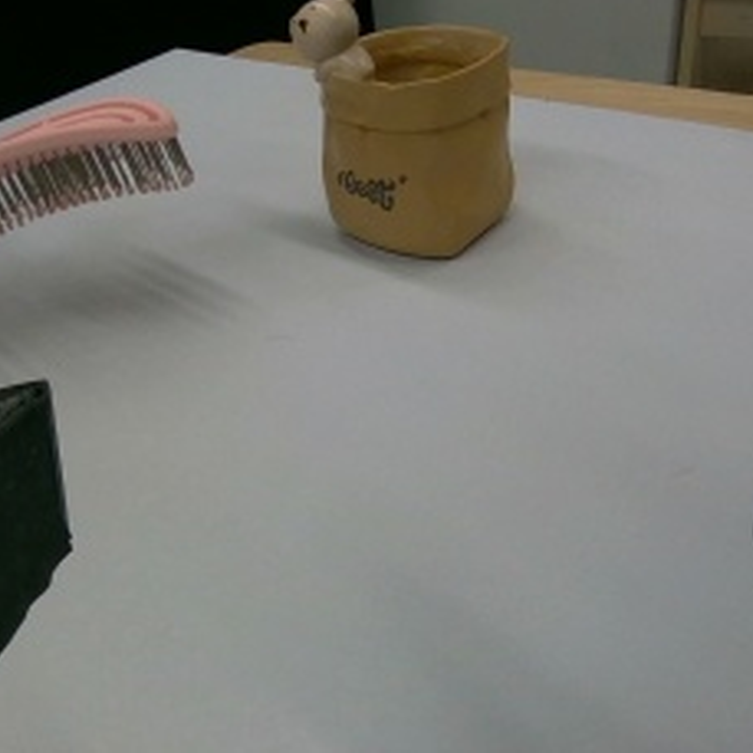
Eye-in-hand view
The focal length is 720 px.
The distance of the tan cup @ column 415, row 139 from the hairbrush @ column 44, row 169 is about 5.6 inches.
From the image, the width of the tan cup is estimated at 3.0 inches.
